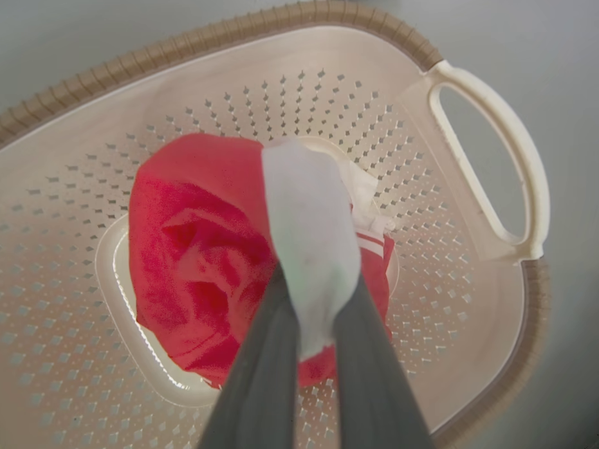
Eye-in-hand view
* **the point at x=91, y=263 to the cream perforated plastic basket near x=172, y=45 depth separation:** 104 millimetres
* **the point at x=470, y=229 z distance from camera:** 213 millimetres
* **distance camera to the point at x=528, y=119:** 325 millimetres
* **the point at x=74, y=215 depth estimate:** 231 millimetres
